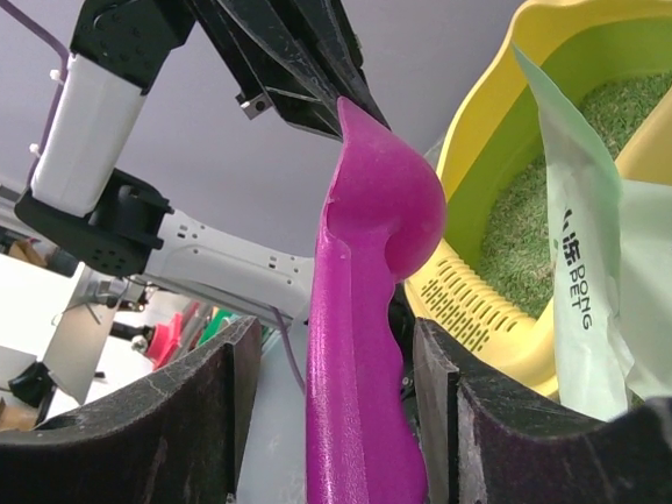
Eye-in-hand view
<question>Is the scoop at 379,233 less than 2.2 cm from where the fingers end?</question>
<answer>No</answer>
